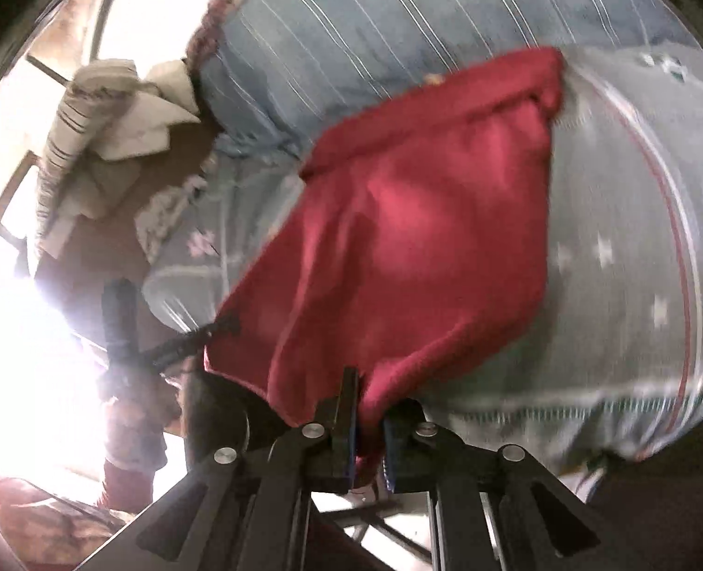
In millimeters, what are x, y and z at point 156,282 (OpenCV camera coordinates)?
(-448, -12, 548)

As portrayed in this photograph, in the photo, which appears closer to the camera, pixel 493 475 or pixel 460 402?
pixel 493 475

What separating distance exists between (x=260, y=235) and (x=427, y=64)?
430 mm

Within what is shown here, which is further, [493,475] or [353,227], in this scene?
[353,227]

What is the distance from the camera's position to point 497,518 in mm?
47

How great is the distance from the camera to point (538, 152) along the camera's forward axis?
16.1 centimetres

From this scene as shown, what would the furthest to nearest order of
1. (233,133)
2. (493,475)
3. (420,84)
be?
(233,133) → (420,84) → (493,475)

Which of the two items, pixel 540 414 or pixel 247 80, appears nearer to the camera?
pixel 540 414

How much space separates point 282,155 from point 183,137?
32.8 centimetres

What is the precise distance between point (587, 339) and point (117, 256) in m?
0.869

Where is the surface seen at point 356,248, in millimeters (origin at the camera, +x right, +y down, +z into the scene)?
(4, -31, 239)

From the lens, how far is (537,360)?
123 millimetres

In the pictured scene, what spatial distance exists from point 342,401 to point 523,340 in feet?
0.352

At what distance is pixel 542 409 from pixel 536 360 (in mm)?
27

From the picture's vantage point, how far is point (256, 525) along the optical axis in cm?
4.1

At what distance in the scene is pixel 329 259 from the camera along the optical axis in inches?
9.59

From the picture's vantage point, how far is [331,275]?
0.231 meters

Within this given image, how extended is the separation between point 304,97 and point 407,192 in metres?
0.464

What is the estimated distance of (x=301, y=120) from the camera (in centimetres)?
56.7

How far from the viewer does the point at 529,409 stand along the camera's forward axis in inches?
4.63

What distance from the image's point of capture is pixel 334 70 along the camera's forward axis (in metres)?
0.447

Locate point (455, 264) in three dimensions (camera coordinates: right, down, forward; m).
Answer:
(0.064, -0.013, 0.169)

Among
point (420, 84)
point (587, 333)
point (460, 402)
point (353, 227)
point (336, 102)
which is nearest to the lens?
point (587, 333)
